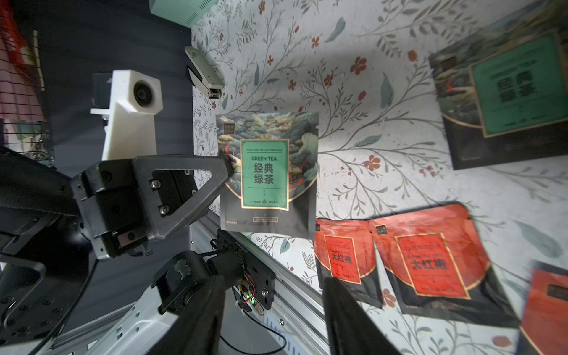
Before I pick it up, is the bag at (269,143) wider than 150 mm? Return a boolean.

False

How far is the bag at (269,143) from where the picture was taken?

145 mm

